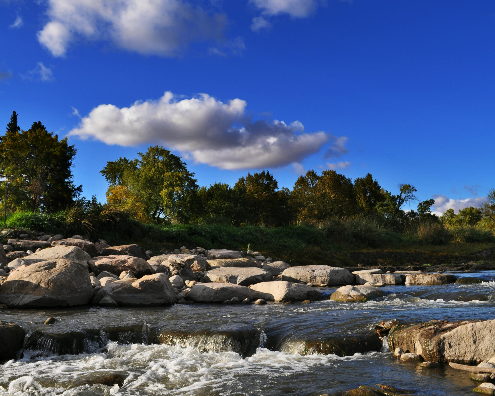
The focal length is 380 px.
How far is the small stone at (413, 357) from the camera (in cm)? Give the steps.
Edge pixels: (399, 357), (422, 358)
Physical size ≈ 29.1 cm
Size in pixels = sqrt((422 - 399)^2 + (358 - 357)^2) = 23 px
Depth = focal length * physical size / size in pixels = 380 * 29.1 / 23 = 480.8 cm
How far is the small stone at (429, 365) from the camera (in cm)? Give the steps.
Edge pixels: (419, 364), (439, 364)
Physical size ≈ 24.3 cm
Size in pixels = 439 - 419 = 20 px
Depth = focal length * physical size / size in pixels = 380 * 24.3 / 20 = 461.7 cm
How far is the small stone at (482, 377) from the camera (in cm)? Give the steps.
Edge pixels: (469, 377), (491, 377)
Physical size ≈ 22.8 cm
Size in pixels = 491 - 469 = 22 px
Depth = focal length * physical size / size in pixels = 380 * 22.8 / 22 = 393.8 cm
